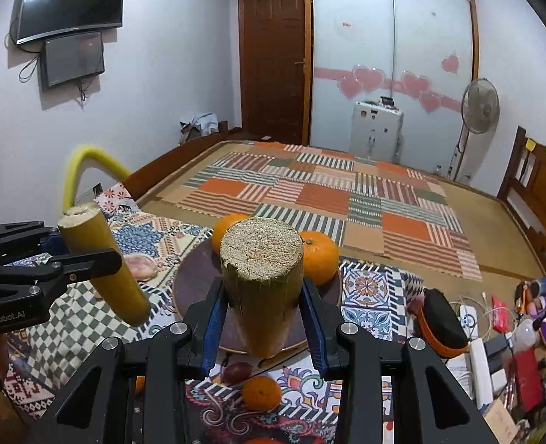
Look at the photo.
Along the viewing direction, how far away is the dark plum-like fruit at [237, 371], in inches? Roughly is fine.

Approx. 7 inches.

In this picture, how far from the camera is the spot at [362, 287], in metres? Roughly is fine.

Approx. 0.28 metres.

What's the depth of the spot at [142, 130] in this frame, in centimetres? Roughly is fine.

Approx. 140 centimetres.

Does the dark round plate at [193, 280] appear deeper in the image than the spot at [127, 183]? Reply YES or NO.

NO.

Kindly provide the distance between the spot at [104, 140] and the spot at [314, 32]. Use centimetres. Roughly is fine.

Approx. 182 centimetres.

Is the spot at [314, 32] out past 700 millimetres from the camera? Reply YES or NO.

YES.

